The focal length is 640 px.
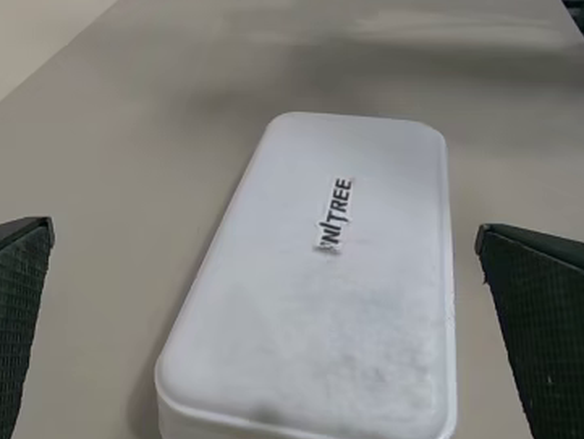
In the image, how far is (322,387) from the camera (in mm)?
182

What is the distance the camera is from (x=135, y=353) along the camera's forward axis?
0.221m

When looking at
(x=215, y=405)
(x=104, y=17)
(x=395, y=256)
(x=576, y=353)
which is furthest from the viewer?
(x=104, y=17)

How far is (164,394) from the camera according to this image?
182mm

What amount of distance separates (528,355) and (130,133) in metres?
0.308

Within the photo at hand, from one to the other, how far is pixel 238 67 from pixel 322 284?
0.851 ft

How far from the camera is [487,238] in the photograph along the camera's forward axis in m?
0.104

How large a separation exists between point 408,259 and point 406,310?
28 millimetres

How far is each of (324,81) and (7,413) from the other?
1.168 feet

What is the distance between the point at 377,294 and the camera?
216mm

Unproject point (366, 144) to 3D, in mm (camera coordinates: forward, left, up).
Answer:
(301, -34, 35)

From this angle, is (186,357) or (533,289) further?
(186,357)

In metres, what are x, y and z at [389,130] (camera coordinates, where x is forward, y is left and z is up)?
(0.313, -0.046, 0.043)

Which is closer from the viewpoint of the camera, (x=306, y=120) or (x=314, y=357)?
(x=314, y=357)

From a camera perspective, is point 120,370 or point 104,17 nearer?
point 120,370

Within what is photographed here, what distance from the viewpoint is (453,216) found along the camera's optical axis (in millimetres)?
289

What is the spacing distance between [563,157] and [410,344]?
182mm

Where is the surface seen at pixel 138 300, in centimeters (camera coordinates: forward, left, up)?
(24.5, 6.0, -3.2)

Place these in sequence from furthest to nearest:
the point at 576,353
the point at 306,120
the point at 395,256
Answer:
the point at 306,120 → the point at 395,256 → the point at 576,353

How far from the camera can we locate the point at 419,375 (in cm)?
18.7

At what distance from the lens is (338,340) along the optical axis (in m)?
0.196

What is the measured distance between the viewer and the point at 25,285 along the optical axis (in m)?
0.086

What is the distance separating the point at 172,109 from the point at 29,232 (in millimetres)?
310
